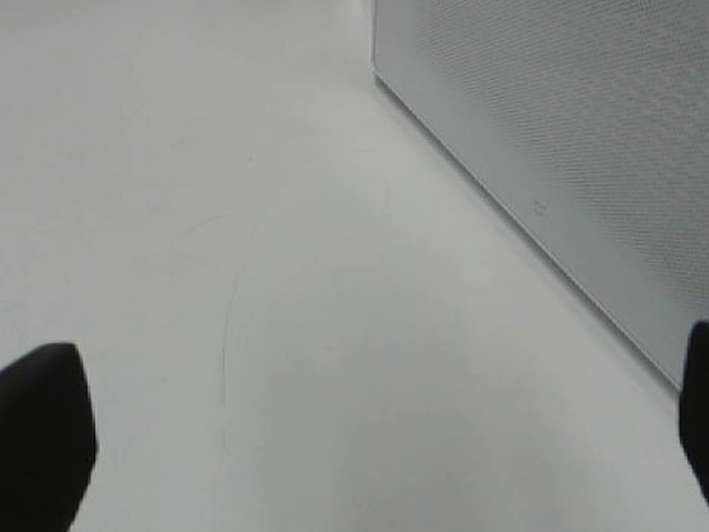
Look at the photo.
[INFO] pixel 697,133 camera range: 30 centimetres
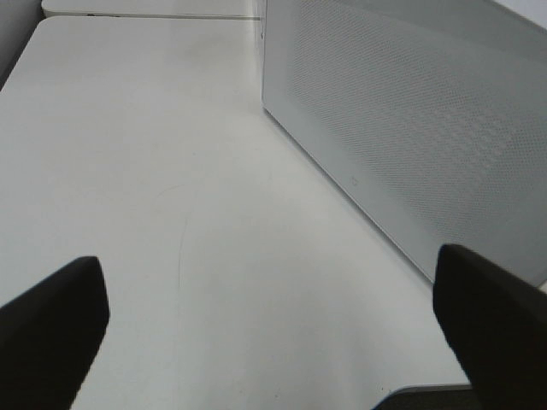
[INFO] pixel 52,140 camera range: 50 centimetres
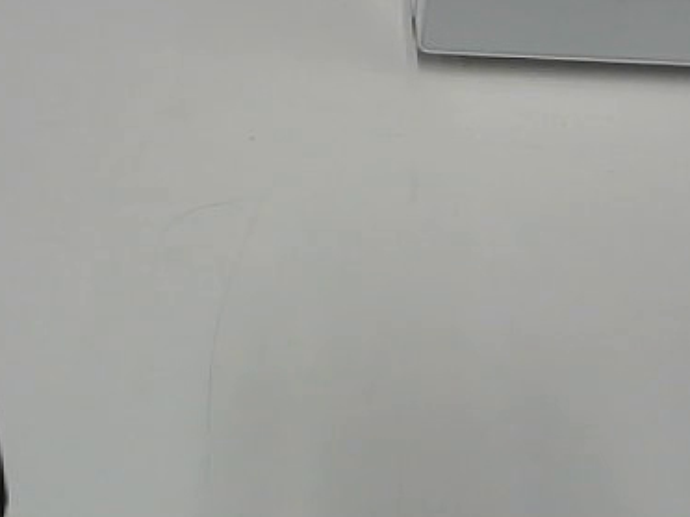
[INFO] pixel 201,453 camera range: 38 centimetres
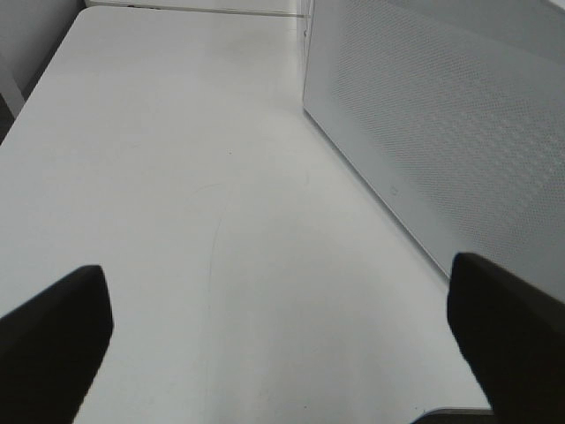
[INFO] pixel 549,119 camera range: 27 centimetres
